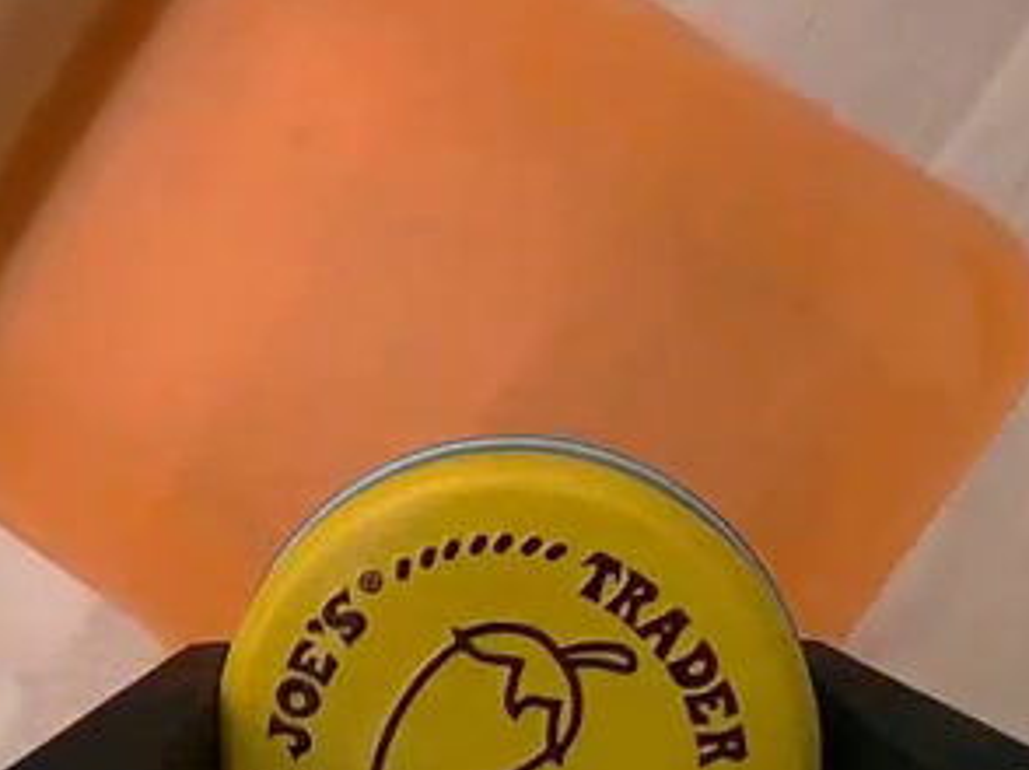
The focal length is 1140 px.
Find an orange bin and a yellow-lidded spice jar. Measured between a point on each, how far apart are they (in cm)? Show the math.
Orange bin: pixel (421, 264), depth ≈ 24.1 cm
Yellow-lidded spice jar: pixel (512, 736), depth ≈ 8.5 cm
Difference in the image plane ≈ 7.0 cm
Depth difference = 24.1 − 8.5 = 15.6 cm
Distance = √(difference in the image plane² + depth difference²) = √(7.0² + 15.6²) = 17.1 cm
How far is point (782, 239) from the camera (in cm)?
23.4
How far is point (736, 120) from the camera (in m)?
0.234
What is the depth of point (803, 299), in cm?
23.4
